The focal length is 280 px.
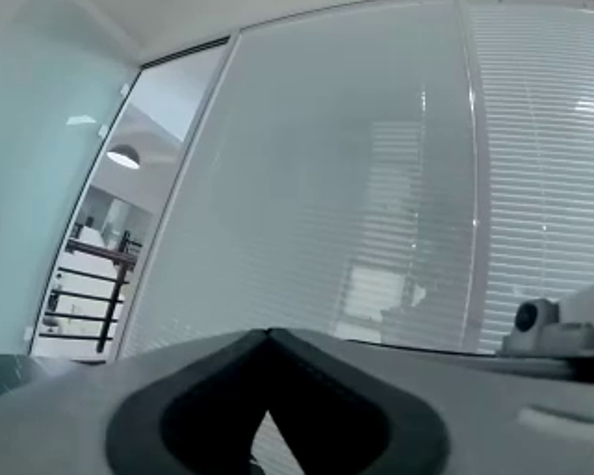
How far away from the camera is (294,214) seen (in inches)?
34.58

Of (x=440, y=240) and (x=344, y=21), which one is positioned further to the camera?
(x=344, y=21)

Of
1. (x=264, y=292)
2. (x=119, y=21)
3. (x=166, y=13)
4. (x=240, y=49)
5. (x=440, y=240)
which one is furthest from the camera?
(x=166, y=13)

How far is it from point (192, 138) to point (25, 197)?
1104 mm

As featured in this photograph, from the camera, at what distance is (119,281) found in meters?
2.169

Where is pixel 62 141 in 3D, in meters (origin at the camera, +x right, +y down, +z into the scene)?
(-1.427, -0.548, 1.300)

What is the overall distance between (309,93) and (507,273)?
2.887ft

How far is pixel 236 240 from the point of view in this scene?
926mm

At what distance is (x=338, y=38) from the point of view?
101.0cm

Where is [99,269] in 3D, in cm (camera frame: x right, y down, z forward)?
(-162.2, 31.3, 201.1)

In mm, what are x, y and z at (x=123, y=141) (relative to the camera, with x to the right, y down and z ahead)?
(-1972, -1055, 2702)

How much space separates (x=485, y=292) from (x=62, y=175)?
2.093 metres

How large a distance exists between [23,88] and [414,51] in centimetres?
196.9

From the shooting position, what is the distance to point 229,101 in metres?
1.144

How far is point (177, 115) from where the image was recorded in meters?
2.178

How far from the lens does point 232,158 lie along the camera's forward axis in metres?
1.037

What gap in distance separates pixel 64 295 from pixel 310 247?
2086mm

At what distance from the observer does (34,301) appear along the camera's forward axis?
51.83 inches

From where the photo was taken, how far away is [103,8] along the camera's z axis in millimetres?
1246

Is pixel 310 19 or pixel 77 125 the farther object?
pixel 77 125

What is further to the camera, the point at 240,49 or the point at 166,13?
the point at 166,13

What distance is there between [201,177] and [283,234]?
0.461 m

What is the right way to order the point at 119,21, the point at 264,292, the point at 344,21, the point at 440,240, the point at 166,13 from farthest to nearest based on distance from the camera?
the point at 166,13 → the point at 119,21 → the point at 344,21 → the point at 264,292 → the point at 440,240
